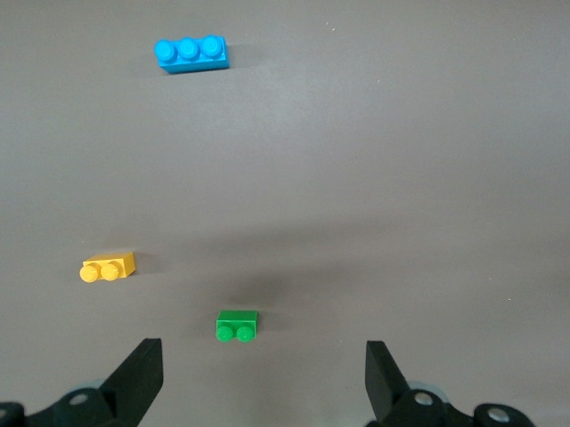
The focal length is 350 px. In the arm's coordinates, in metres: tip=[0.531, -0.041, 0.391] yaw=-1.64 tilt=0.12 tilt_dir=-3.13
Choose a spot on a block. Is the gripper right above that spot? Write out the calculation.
Block: at (184, 55)
Where the gripper would land: (278, 205)
Error right in the picture: about -0.122 m
Error up in the picture: about 0.217 m
Picture right, in the arm's axes = (cos(yaw), sin(yaw)) = (cos(-1.64), sin(-1.64)) = (-0.069, -0.998)
Picture up, in the arm's axes = (-sin(yaw), cos(yaw)) = (0.998, -0.069)
Move = error right * picture right + error up * picture up = -0.122 * (-0.069, -0.998) + 0.217 * (0.998, -0.069) = (0.225, 0.107) m
Goal = tip + move = (0.531, -0.041) + (0.225, 0.107) = (0.756, 0.066) m
Distance to move = sqrt(0.225^2 + 0.107^2) = 0.249 m
Lined up (within 0.02 m)? 0.249 >= 0.02, so no
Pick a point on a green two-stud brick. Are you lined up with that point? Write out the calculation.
Green two-stud brick: at (238, 325)
Where the gripper would land: (278, 205)
Error right in the picture: about -0.068 m
Error up in the picture: about -0.182 m
Picture right, in the arm's axes = (cos(yaw), sin(yaw)) = (cos(-1.64), sin(-1.64)) = (-0.069, -0.998)
Picture up, in the arm's axes = (-sin(yaw), cos(yaw)) = (0.998, -0.069)
Move = error right * picture right + error up * picture up = -0.068 * (-0.069, -0.998) + (-0.182) * (0.998, -0.069) = (-0.177, 0.080) m
Goal = tip + move = (0.531, -0.041) + (-0.177, 0.080) = (0.354, 0.039) m
Distance to move = sqrt((-0.177)^2 + 0.080^2) = 0.194 m
Lined up (within 0.02 m)? 0.194 >= 0.02, so no
